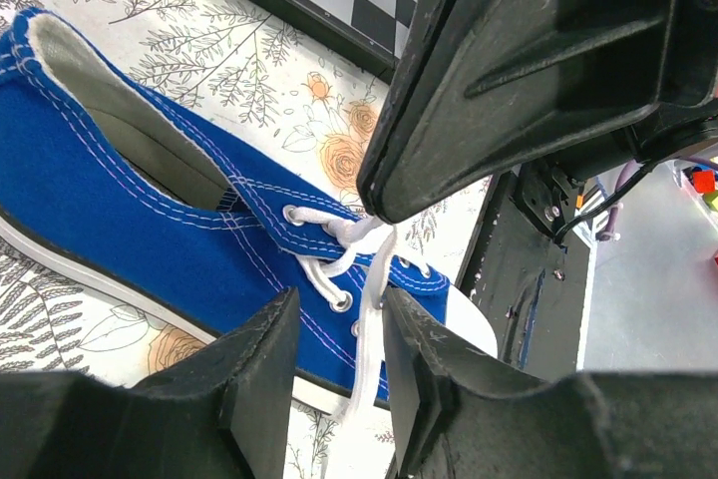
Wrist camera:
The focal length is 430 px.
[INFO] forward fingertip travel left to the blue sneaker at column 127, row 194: 1.7 cm
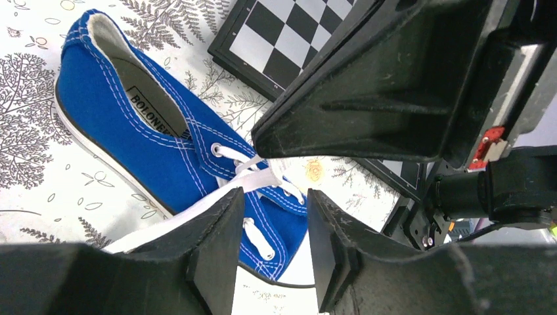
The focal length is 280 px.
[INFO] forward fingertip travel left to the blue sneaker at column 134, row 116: 4.0 cm
